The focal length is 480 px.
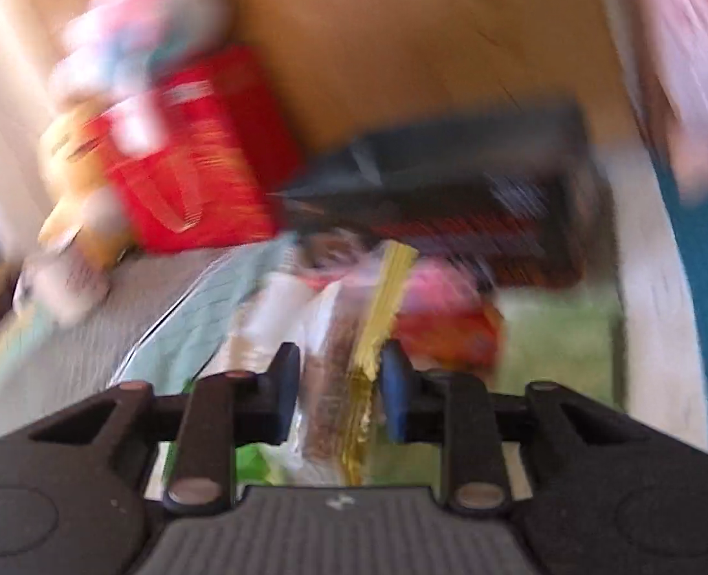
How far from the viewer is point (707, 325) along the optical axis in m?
0.197

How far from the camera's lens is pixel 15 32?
2.007 ft

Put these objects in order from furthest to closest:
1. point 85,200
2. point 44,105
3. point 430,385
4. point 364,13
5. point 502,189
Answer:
point 44,105
point 85,200
point 364,13
point 502,189
point 430,385

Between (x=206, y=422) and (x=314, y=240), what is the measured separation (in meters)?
0.293

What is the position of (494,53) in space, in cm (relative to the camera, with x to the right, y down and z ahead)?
(14.2, -22.9, 42.4)

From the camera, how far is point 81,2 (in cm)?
52.8

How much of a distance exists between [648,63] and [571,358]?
12.51 inches

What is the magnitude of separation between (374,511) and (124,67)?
489mm

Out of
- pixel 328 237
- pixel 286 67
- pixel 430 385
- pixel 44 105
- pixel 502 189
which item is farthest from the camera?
pixel 44 105

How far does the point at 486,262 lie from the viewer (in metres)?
0.305

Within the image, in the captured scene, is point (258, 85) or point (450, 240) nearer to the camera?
point (450, 240)

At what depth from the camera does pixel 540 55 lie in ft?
1.343

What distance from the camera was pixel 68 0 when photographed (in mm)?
531

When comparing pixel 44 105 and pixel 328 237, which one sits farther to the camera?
pixel 44 105

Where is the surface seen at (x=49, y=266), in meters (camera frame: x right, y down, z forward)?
(-0.365, -0.018, 0.496)

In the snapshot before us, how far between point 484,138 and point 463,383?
13.39 inches

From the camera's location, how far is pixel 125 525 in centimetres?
4.9

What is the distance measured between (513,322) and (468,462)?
0.699 feet

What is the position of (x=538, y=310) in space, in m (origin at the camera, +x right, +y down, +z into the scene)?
(0.107, 0.015, 0.266)

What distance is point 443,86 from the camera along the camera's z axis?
0.468m

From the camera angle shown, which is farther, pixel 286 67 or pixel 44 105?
pixel 44 105

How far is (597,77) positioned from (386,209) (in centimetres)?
28.2

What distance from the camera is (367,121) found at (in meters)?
0.525
